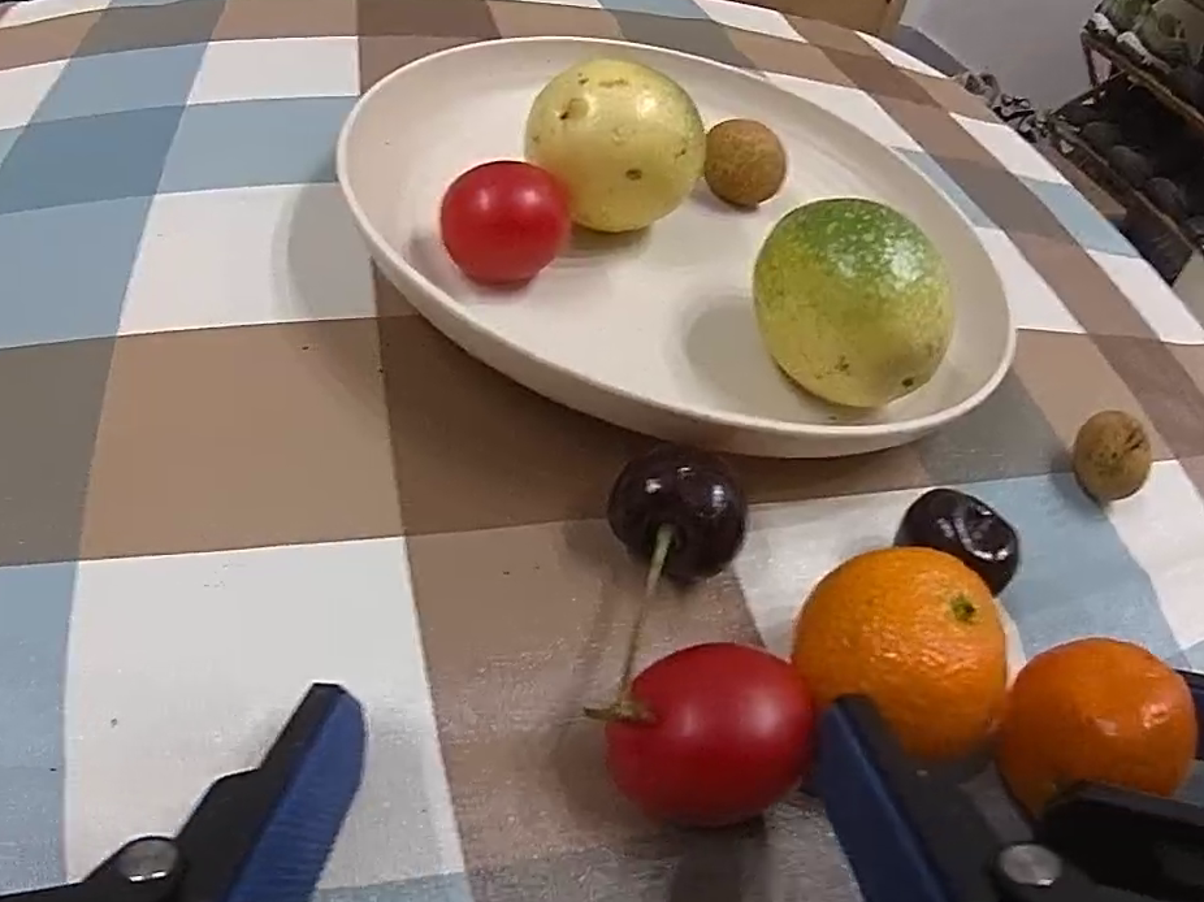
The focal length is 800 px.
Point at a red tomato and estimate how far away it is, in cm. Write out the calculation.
Position in the image: (505, 213)
Opposite edges: (440, 222), (568, 222)
Size in pixels = 568 - 440 = 128 px
Real size ≈ 3.1 cm
Distance from the camera = focal length * real size / size in pixels = 800 * 3.1 / 128 = 19.4 cm
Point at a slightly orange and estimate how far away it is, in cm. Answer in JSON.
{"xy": [903, 623], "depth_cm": 12.2}
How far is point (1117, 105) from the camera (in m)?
1.28
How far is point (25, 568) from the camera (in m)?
0.13
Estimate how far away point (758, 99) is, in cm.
27.4
